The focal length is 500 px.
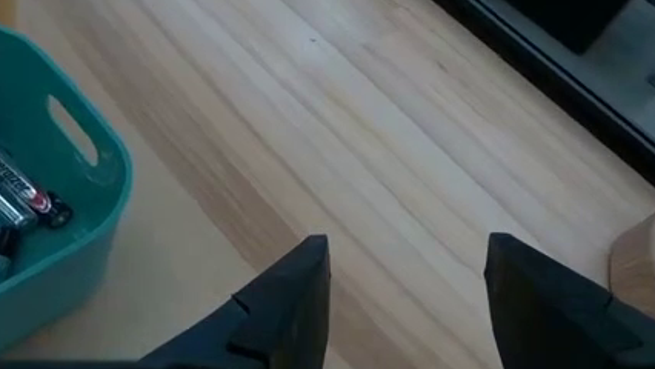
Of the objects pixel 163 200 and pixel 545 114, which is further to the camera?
pixel 545 114

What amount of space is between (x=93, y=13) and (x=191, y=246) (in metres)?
0.16

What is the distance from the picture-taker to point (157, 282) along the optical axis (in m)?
0.21

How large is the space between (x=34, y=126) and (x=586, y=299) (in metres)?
0.20

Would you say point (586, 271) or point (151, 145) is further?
point (586, 271)

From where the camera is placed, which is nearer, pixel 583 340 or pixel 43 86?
pixel 583 340

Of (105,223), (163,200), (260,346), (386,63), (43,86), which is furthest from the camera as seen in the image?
(386,63)

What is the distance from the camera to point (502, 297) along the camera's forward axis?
0.09 metres

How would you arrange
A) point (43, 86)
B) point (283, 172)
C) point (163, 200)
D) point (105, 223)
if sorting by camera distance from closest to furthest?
point (105, 223) → point (43, 86) → point (163, 200) → point (283, 172)

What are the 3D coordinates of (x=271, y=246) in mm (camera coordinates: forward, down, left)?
(235, 28, 25)

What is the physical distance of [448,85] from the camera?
1.149 ft

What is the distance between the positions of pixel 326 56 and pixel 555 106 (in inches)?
7.24

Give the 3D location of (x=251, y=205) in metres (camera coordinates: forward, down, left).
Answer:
(0.245, 0.010, 0.036)

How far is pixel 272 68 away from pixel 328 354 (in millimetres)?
172

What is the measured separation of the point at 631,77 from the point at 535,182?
230.2 centimetres

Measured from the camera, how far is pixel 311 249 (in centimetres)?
9.8

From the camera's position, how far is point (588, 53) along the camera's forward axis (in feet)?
7.29

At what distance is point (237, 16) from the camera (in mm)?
326

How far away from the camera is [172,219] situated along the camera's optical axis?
228 mm

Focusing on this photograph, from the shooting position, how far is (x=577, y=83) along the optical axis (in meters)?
0.37

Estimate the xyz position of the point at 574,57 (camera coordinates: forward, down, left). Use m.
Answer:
(2.179, -0.567, -1.104)

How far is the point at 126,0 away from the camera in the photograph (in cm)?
30.3

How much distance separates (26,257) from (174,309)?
0.06 m
